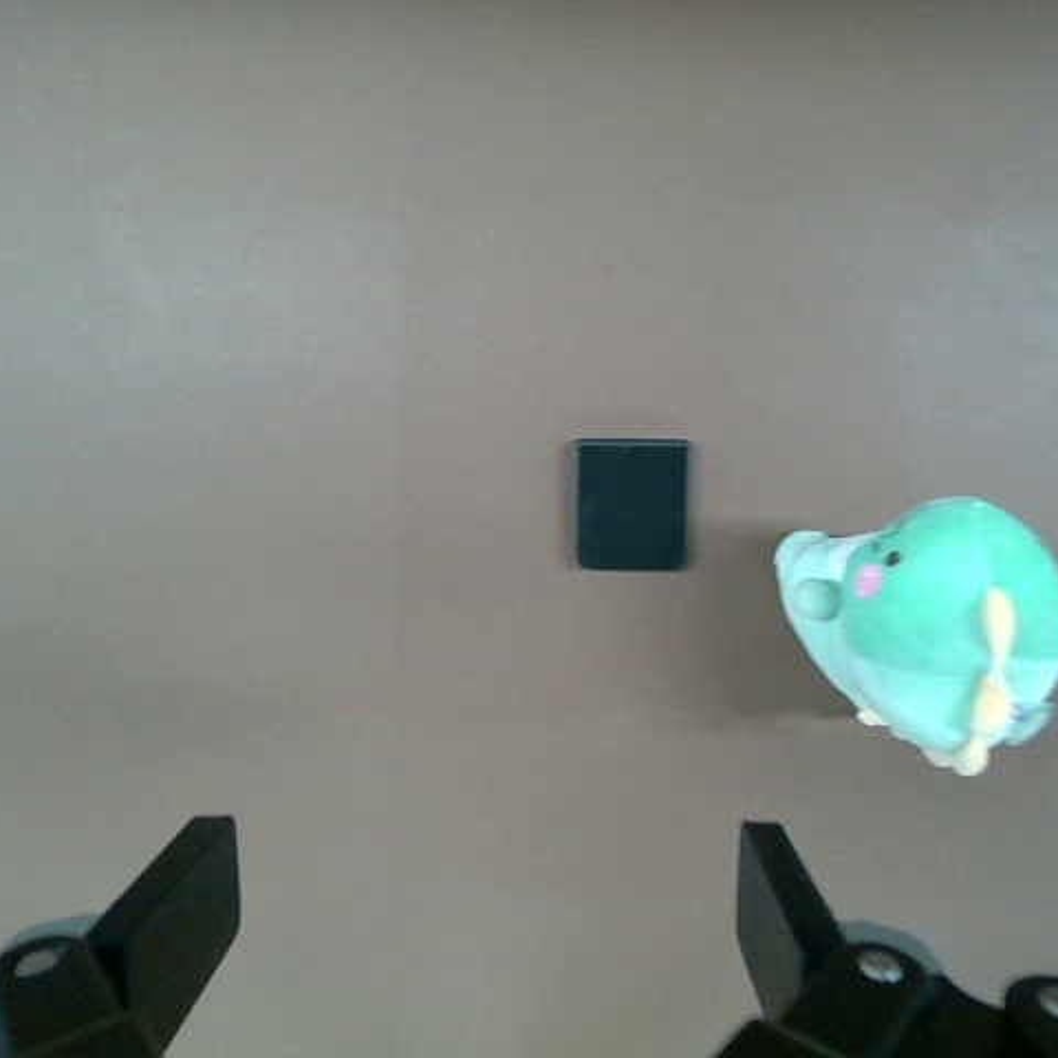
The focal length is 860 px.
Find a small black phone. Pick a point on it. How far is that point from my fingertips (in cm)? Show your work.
Where the fingertips would meet: at (495, 842), depth ≈ 16.4 cm
Small black phone: at (633, 503), depth ≈ 55.8 cm
Ahead = object depth - fingertip depth = 55.8 - 16.4 = 39.4 cm
Right of the fingertips ≈ 6.4 cm
Down from the fingertips ≈ -7.9 cm
Distance = sqrt(ahead^2 + right^2 + down^2) = sqrt(39.4^2 + 6.4^2 + (-7.9)^2) = 40.7 cm
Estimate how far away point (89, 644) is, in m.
0.591
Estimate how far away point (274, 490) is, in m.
0.572
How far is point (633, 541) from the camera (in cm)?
56.2
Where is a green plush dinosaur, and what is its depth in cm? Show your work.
Location: (933, 620)
Edges: (906, 515), (967, 775)
Span in pixels = sqrt((967 - 906)^2 + (775 - 515)^2) = 267 px
Real span ≈ 12.7 cm
Depth = focal length * real span / span in pixels = 860 * 12.7 / 267 = 40.9 cm
